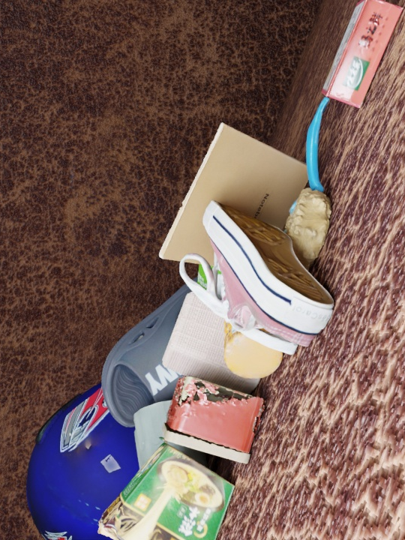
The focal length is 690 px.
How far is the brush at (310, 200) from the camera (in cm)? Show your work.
Edges: (329, 98), (295, 251)
Actual size parallel to the image plane: about 17.3 cm
Size in the image = sqrt((329 - 295)^2 + (251 - 98)^2) = 157 px
Distance = focal length * actual size / size in the image = 690 * 17.3 / 157 = 76.0 cm
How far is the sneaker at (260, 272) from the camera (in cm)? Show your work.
Edges: (211, 201), (307, 345)
Actual size parallel to the image plane: about 15.7 cm
Size in the image = sqrt((307 - 211)^2 + (345 - 201)^2) = 173 px
Distance = focal length * actual size / size in the image = 690 * 15.7 / 173 = 62.6 cm
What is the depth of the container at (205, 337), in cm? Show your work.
Edges: (166, 347), (259, 381)
Actual size parallel to the image plane: about 11.8 cm
Size in the image = sqrt((259 - 166)^2 + (381 - 347)^2) = 99 px
Distance = focal length * actual size / size in the image = 690 * 11.8 / 99 = 82.2 cm
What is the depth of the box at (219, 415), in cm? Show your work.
Edges: (169, 406), (254, 431)
Actual size parallel to the image plane: about 9.4 cm
Size in the image = sqrt((254 - 169)^2 + (431 - 406)^2) = 89 px
Distance = focal length * actual size / size in the image = 690 * 9.4 / 89 = 72.9 cm
